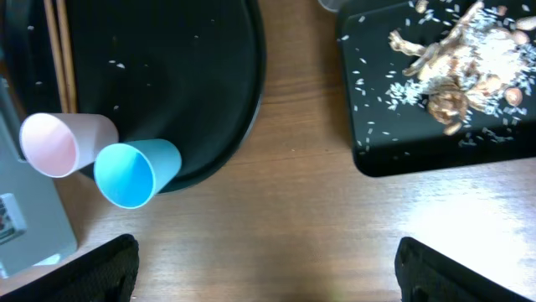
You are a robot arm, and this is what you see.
Sweeping your eyes across from the right edge, would the blue cup be seen after or before the midpoint?
A: after
B: before
A

If the blue cup were moved farther out on its current side of the gripper, which way would it go in the image, left or right?
A: right
B: left
B

In a right-to-left scan of the image, is the round black tray seen at (181, 96) met before or after the midpoint?
A: before
B: after
B

